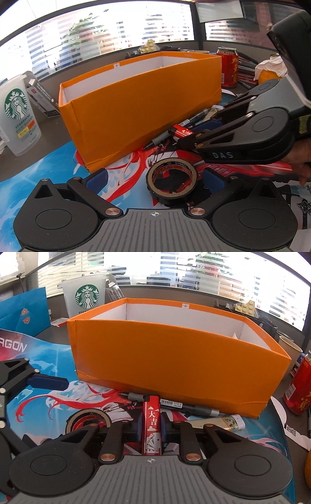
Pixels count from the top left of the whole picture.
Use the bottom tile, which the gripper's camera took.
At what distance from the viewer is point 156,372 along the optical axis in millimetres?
163

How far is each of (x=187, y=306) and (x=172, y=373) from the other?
20.1 cm

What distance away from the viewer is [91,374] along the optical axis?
0.200 metres

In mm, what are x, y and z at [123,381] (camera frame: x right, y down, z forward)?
(-34, 1, 187)

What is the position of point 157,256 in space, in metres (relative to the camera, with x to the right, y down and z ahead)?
(0.032, -0.511, 0.432)

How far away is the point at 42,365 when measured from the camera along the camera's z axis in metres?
0.257

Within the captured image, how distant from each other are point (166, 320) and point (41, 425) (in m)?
0.314

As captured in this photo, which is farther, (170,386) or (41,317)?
(41,317)

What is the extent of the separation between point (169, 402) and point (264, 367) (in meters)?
0.121

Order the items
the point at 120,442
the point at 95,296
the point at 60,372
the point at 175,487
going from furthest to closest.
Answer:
the point at 95,296 > the point at 60,372 > the point at 120,442 > the point at 175,487

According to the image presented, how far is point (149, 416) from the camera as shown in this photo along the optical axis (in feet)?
0.452

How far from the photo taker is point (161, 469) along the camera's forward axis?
48mm

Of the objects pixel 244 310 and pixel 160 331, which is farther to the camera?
pixel 244 310

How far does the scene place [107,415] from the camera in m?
0.153

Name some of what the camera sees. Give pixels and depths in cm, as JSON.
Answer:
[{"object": "printed mat", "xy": [48, 395], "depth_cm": 19.1}, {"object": "orange box", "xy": [175, 360], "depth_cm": 14.8}, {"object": "red lighter", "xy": [152, 426], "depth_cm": 12.8}]

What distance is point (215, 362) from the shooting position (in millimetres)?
135

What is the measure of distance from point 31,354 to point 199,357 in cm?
41.3

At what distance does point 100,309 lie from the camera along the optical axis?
222mm
